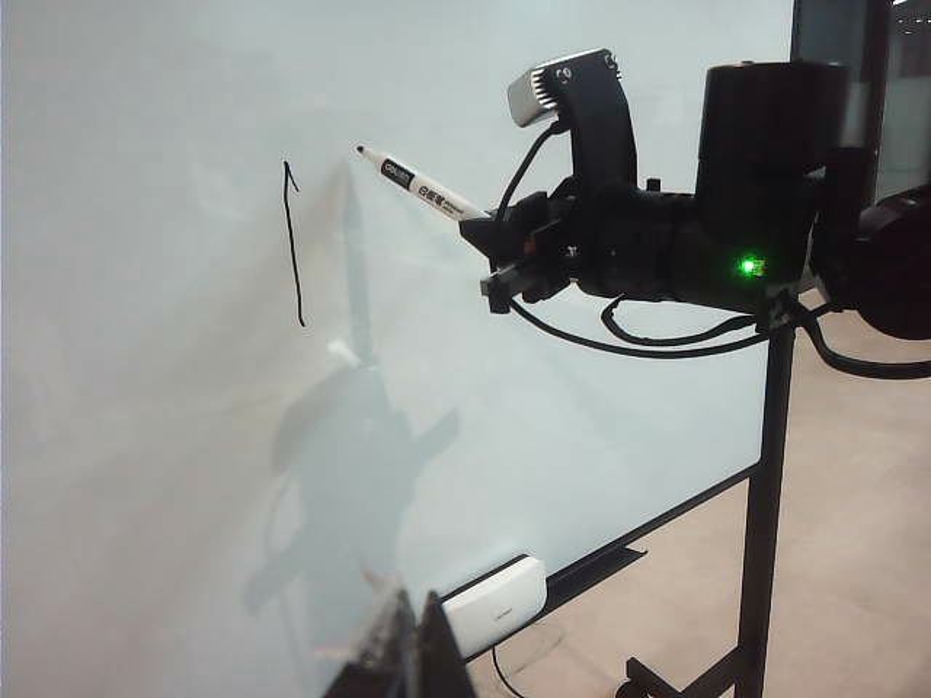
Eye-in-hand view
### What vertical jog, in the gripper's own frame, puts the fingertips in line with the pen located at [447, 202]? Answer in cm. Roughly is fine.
Down by 5 centimetres.

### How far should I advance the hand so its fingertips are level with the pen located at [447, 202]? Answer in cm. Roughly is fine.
38 centimetres.

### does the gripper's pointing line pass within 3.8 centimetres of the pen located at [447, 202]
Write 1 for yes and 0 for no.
0

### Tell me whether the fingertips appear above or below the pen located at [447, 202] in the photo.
Below.

